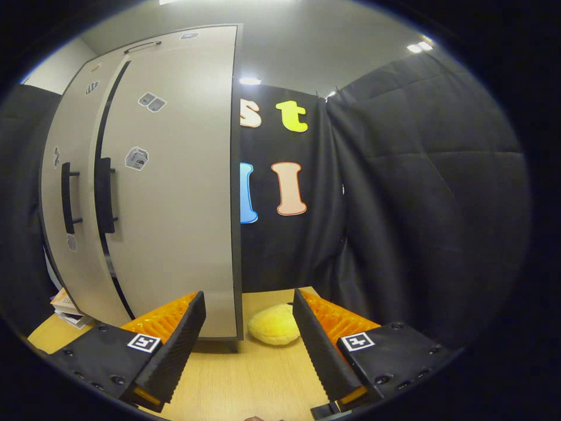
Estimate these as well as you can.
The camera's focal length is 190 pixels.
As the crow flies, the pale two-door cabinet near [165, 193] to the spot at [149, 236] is 7.6cm.
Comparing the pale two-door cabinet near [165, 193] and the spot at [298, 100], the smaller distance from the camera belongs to the pale two-door cabinet near [165, 193].
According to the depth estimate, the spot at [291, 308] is 49.1cm from the camera.
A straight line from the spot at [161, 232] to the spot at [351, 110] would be 97.9cm long.
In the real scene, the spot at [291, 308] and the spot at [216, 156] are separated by 50.1cm, point to point.
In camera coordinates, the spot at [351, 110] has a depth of 77.4cm.
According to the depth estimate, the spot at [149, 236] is 21.9cm from the camera.
